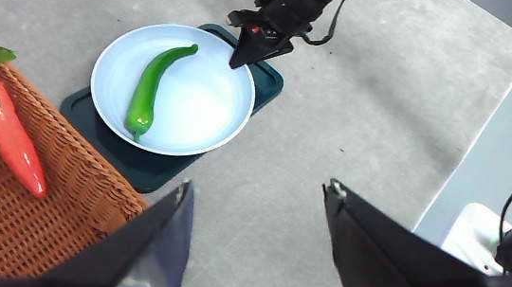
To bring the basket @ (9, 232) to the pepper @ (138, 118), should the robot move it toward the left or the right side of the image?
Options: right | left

right

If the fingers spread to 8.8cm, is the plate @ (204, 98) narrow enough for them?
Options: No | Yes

No

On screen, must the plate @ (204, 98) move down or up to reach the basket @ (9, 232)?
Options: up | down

down

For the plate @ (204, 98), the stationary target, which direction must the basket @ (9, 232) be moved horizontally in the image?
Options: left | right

right

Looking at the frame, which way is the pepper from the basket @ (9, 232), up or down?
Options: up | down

up

